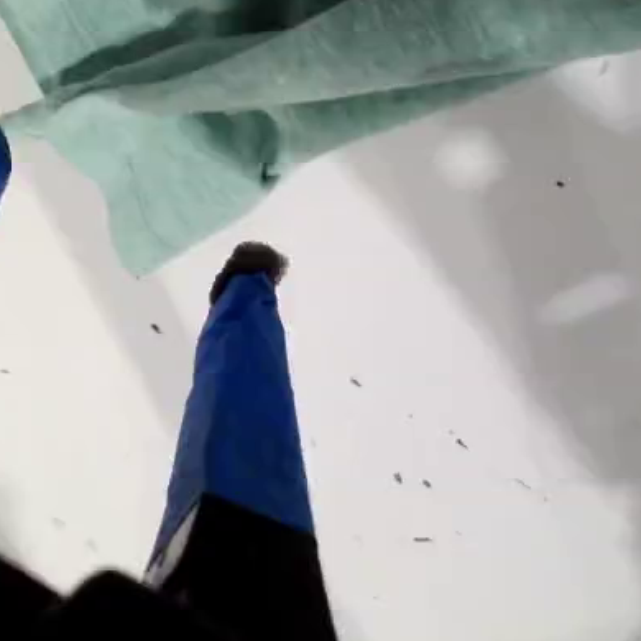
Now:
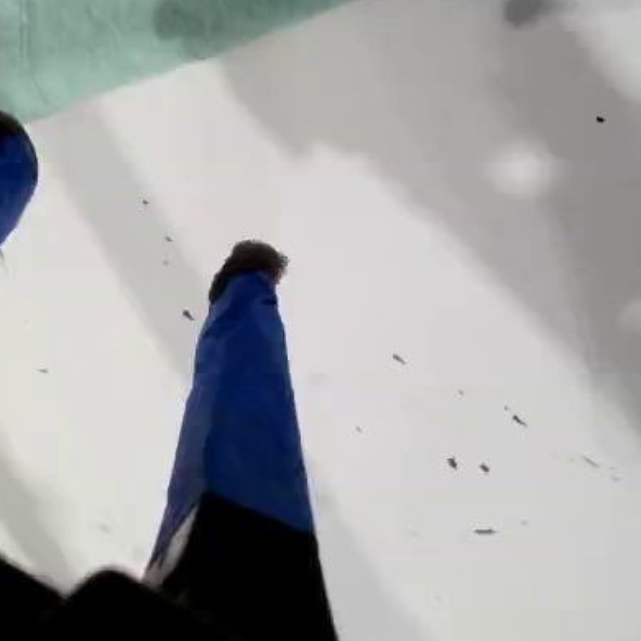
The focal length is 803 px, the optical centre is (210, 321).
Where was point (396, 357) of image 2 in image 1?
[354, 380]
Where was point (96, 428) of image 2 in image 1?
[56, 426]
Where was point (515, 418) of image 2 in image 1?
[458, 441]
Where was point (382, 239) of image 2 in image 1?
[347, 275]
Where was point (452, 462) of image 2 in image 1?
[398, 477]
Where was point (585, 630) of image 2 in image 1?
[508, 628]
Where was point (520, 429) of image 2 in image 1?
[462, 451]
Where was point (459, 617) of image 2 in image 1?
[395, 613]
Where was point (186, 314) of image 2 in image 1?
[154, 328]
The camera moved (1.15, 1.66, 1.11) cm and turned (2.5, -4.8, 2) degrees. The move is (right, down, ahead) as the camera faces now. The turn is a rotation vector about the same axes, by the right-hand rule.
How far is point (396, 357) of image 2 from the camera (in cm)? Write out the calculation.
Same point in image 1: (354, 380)
Lens distortion: small
Without the rotation = (354, 380) rotated by (-2.5, 4.8, -2) degrees = (428, 410)
Parallax in y = 410 - 357 = 53 px
Pixels from centre = 410 - 321 = 89 px
Depth = (focal length × move down - pixels from centre × move ahead) / parallax = (803 × 1.66 - 89 × 1.11) / 53 = (1332.98 - 98.79) / 53 = 1234.19 / 53 = 23.3 cm
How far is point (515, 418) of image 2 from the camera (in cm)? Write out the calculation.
Same point in image 1: (458, 441)
Lens distortion: small
Without the rotation = (458, 441) rotated by (-2.5, 4.8, -2) degrees = (541, 471)
Parallax in y = 471 - 418 = 53 px
Pixels from centre = 471 - 321 = 150 px
Depth = (focal length × move down - pixels from centre × move ahead) / parallax = (803 × 1.66 - 150 × 1.11) / 53 = (1332.98 - 166.5) / 53 = 1166.48 / 53 = 22.0 cm
